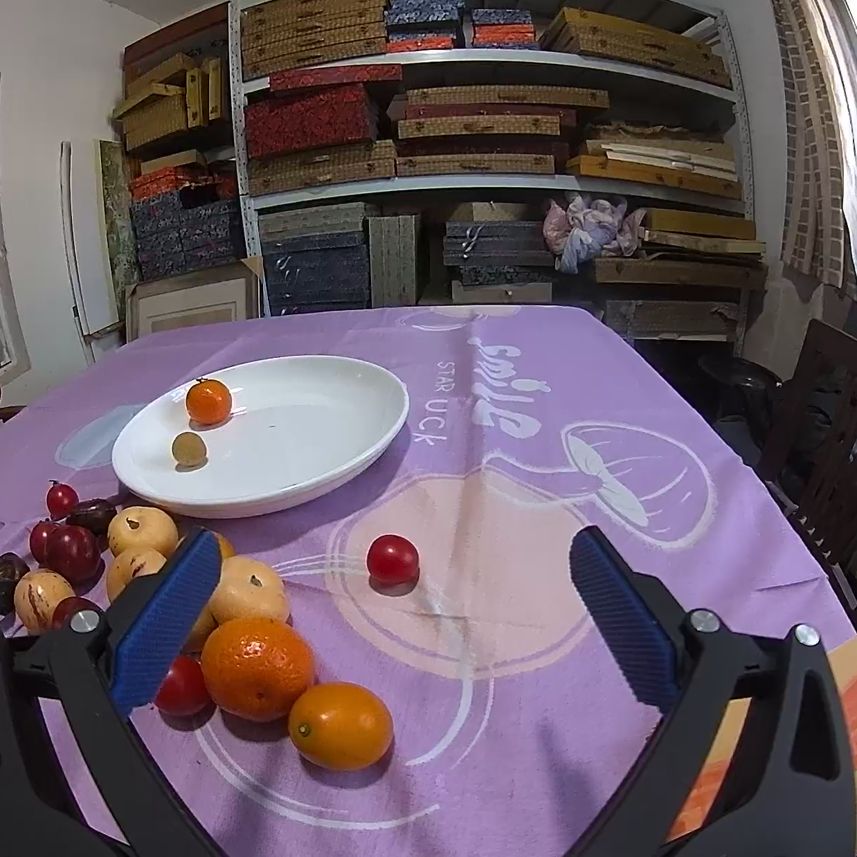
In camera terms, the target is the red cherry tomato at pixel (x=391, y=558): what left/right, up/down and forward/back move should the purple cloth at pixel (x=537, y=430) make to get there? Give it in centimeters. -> 12.4 centimeters left; 6.0 centimeters down; 14.0 centimeters back
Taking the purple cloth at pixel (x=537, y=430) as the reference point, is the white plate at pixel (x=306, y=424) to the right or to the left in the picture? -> left
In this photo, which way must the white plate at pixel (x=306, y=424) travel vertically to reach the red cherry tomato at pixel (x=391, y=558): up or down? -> down
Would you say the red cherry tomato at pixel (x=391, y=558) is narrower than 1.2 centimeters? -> no
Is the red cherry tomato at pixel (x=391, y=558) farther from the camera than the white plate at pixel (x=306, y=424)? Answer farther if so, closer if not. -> closer
